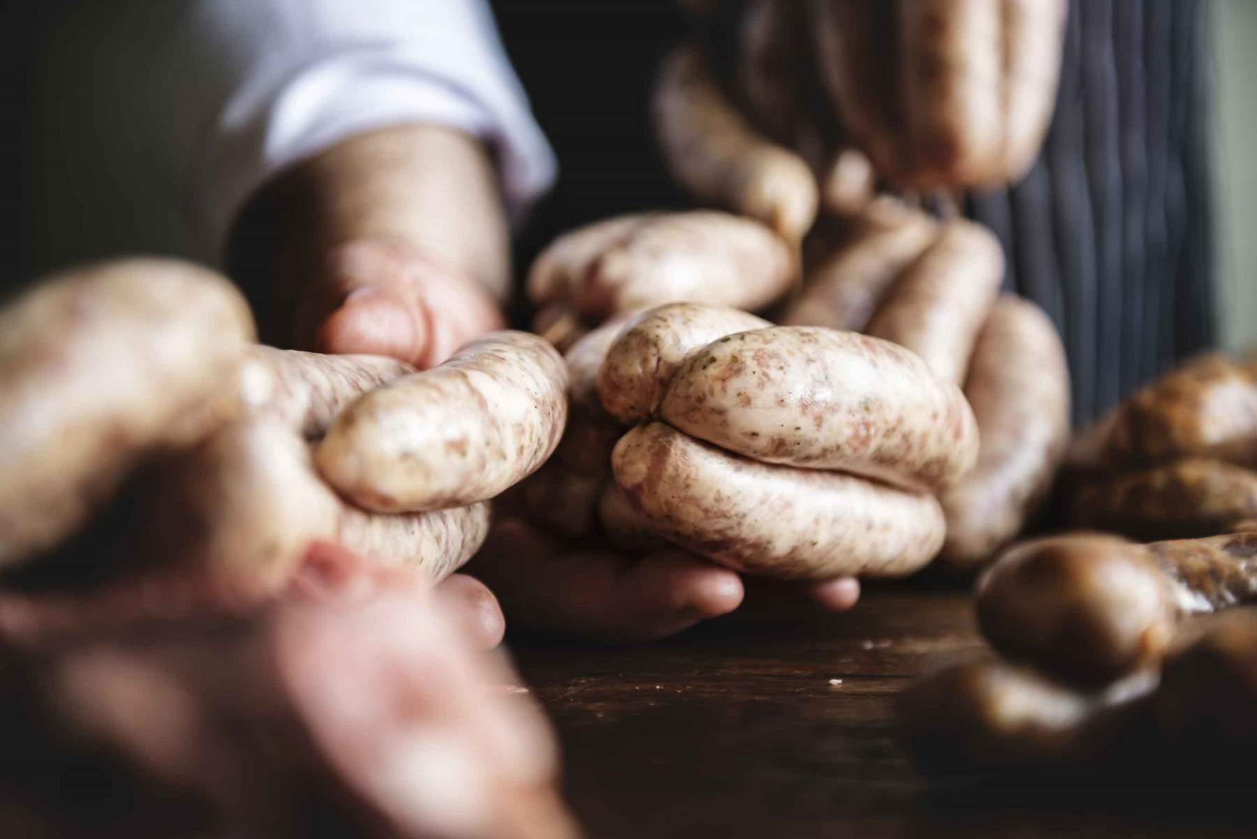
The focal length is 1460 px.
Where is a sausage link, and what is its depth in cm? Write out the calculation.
Position in the image: (282, 515)
Edge pixels: (144, 498), (483, 540)
Size in pixels = √((483 − 144)² + (540 − 498)²) = 342 px
Actual size ≈ 10.0 cm
Distance = focal length × actual size ÷ size in pixels = 1460 × 10.0 ÷ 342 = 42.7 cm
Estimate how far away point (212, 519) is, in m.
0.419
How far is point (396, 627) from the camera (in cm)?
39.5
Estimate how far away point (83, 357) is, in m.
0.413
